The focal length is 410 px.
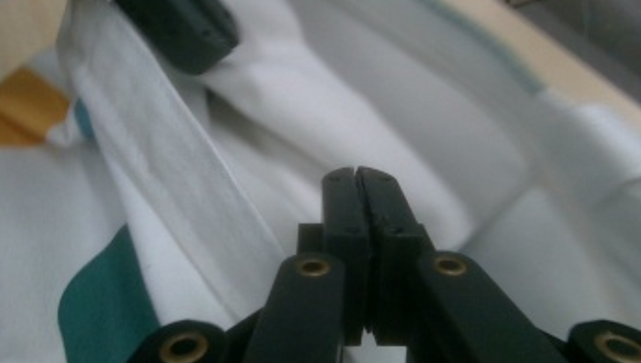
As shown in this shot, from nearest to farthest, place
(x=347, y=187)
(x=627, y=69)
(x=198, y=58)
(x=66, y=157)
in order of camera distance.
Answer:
(x=347, y=187) → (x=198, y=58) → (x=66, y=157) → (x=627, y=69)

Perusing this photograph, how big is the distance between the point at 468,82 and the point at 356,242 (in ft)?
0.51

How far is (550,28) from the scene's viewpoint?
147.8cm

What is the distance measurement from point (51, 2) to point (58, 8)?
10 millimetres

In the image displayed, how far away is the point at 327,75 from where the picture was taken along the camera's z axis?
219 mm

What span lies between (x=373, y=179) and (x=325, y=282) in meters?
0.05

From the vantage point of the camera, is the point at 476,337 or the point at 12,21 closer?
the point at 476,337

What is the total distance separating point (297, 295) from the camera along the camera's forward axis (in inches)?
2.53

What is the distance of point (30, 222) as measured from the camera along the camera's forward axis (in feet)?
0.61

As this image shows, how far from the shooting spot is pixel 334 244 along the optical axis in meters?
0.08

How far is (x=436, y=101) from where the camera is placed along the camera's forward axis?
21.0 centimetres

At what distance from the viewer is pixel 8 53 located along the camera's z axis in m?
0.30

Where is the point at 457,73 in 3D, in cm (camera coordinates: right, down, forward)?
(6.9, -5.5, 20.3)

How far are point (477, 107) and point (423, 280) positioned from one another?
15.8 centimetres

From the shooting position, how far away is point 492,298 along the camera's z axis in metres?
0.06

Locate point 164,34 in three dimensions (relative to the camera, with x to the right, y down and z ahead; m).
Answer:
(-0.054, -0.051, 0.138)

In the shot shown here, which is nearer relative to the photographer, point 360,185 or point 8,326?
point 360,185
